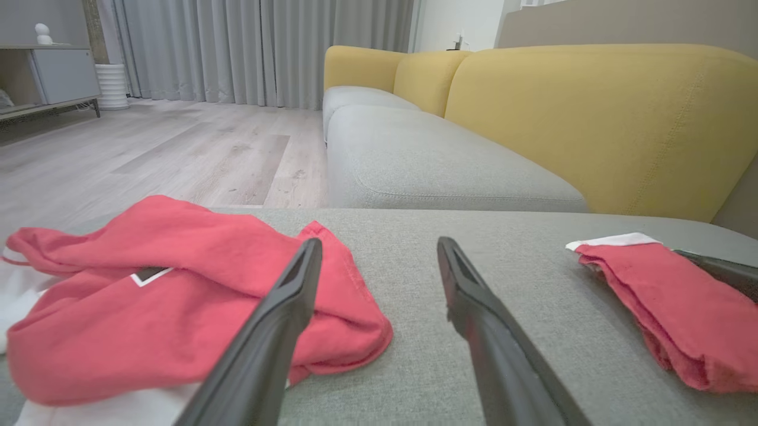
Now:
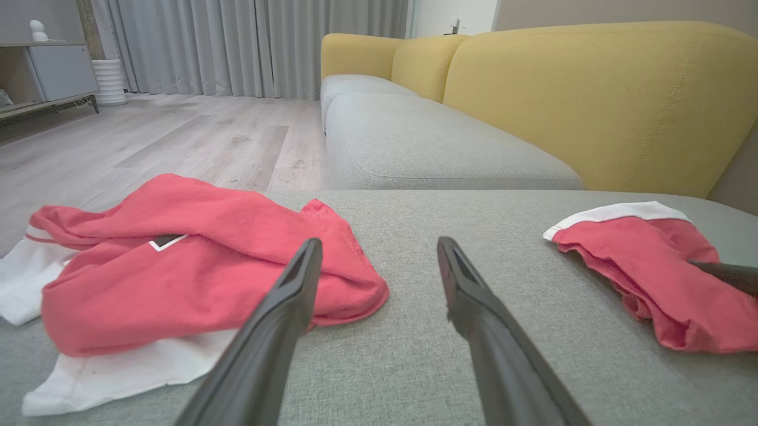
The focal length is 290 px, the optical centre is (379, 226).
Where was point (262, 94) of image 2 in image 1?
[264, 103]
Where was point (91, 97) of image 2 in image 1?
[93, 101]
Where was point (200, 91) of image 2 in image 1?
[203, 98]
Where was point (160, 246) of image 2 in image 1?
[142, 280]
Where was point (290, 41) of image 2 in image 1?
[294, 52]
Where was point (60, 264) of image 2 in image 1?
[36, 293]
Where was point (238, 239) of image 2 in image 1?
[229, 274]
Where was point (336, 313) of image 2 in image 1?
[335, 359]
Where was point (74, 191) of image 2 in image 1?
[69, 196]
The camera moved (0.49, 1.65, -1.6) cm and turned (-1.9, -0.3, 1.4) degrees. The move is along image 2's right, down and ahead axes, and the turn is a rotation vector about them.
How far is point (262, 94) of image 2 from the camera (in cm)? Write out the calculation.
Same point in image 1: (264, 103)
Lens distortion: small
Corrected for the turn = (264, 103) rotated by (1.9, 0.3, -1.4) degrees = (261, 95)
Disparity in x = 261 - 262 = -1 px, too small to triangulate
Depth by eye ~ 323.1 cm
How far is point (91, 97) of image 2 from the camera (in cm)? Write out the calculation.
Same point in image 1: (93, 101)
Lens distortion: too large to triangulate
Depth by eye ~ 209.6 cm
